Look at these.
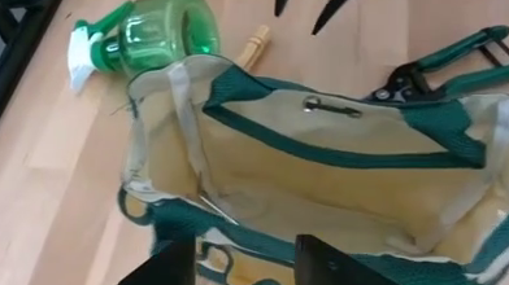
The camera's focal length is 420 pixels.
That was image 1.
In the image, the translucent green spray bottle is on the left.
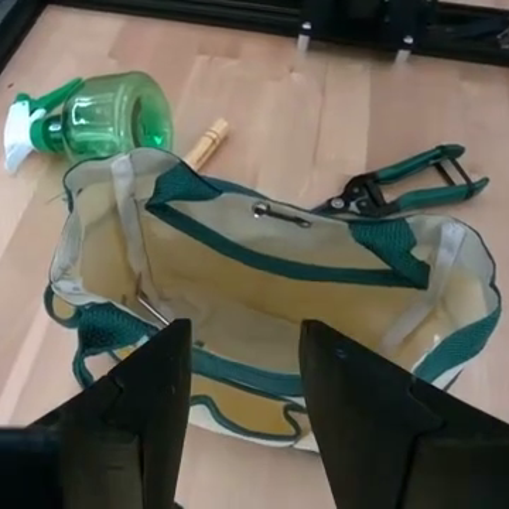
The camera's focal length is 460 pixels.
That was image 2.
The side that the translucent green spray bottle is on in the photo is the left.
